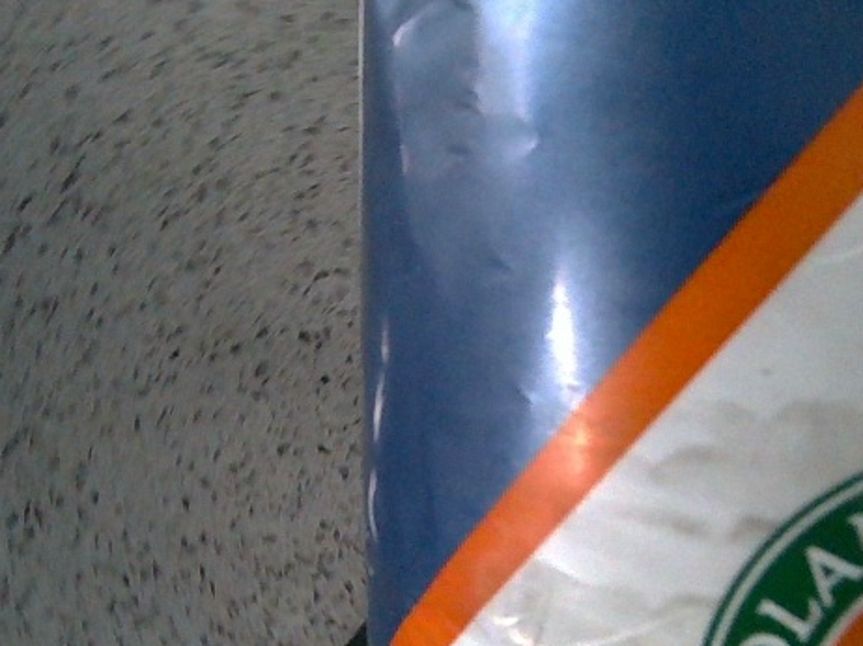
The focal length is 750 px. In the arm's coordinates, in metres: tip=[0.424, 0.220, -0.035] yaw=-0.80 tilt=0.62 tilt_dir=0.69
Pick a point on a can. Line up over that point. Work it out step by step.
Can: at (714, 241)
Spot straight below the gripper: (529, 603)
Gap right in the image ≈ 0.007 m
Gap up in the image ≈ 0.033 m
Image right, in the arm's axes = (cos(yaw), sin(yaw)) = (cos(-0.80), sin(-0.80)) = (0.697, -0.717)
Image up, in the arm's axes = (-sin(yaw), cos(yaw)) = (0.717, 0.697)
Move = gap right × image right + gap up × image up = 0.007 × (0.697, -0.717) + 0.033 × (0.717, 0.697) = (0.029, 0.018) m
Goal = tip + move = (0.424, 0.220) + (0.029, 0.018) = (0.453, 0.238) m
Distance to move = √(0.029² + 0.018²) = 0.034 m
Lined up already (within 0.02 m)? 0.034 ≥ 0.02, so no
